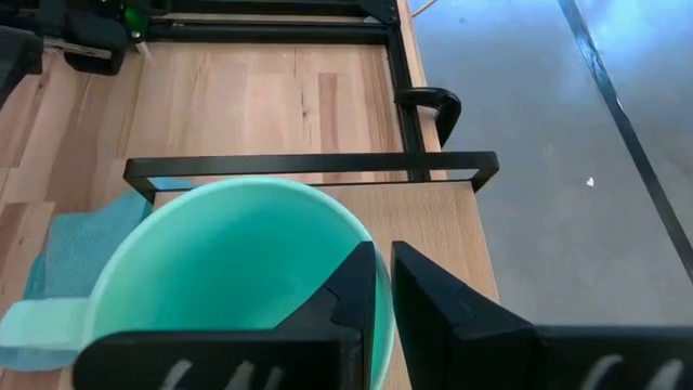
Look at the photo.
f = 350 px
### Say whether the arm needs to shift left or right to align with the turquoise mug. Reply in plain English.
Confirmed: left.

### How much space is there between your fingertips and the blue-teal cloth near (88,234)? A rough figure will do. Reply in plain English.
My estimate: 29 cm.

### What advance is still needed to bring the fingertips level with the turquoise mug? A rough figure will do. Reply in plain English.
Around 3 cm to go.

